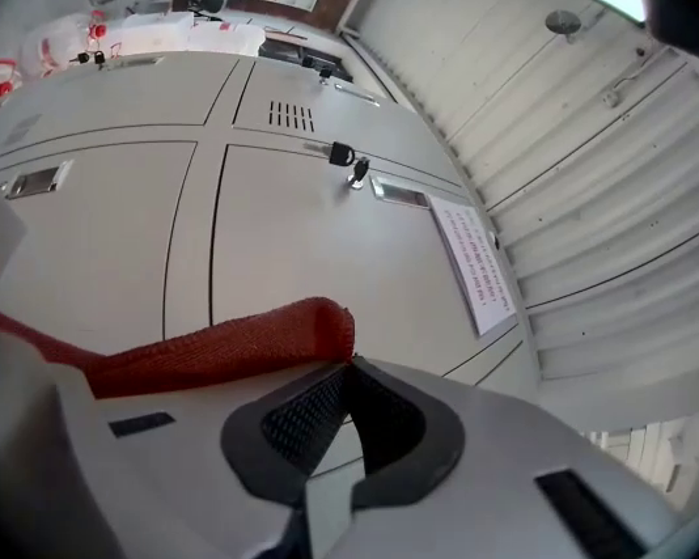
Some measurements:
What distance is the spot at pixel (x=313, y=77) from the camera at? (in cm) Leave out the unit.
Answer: 27.6
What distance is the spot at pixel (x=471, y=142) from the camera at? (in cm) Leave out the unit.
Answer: 120.7
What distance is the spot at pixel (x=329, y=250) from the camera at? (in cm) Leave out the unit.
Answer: 17.0
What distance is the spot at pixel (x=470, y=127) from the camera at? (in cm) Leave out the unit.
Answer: 118.1
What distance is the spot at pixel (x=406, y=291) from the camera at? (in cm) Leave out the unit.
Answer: 19.3
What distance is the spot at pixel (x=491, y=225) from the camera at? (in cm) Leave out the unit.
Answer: 121.3
